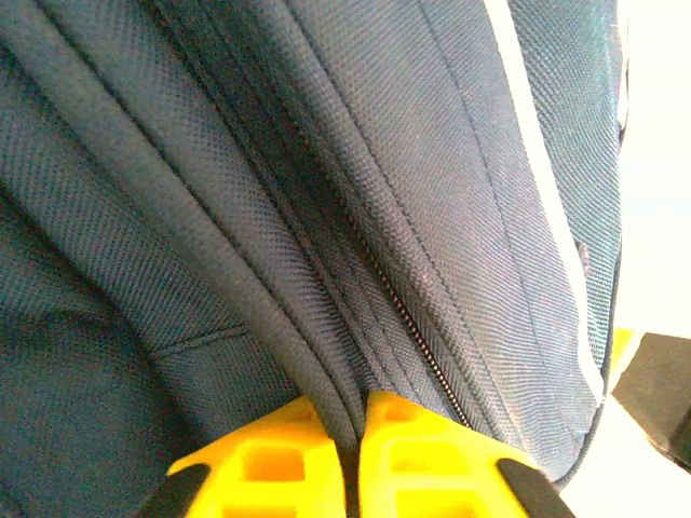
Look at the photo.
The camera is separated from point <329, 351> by 3.1 in.
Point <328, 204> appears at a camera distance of 3.1 in.
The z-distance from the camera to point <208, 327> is 3.4 in.
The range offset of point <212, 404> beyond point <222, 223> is 1.0 in.
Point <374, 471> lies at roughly 2.4 in from the camera.
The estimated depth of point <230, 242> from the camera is 2.7 in.
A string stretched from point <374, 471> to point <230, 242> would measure 1.6 in.
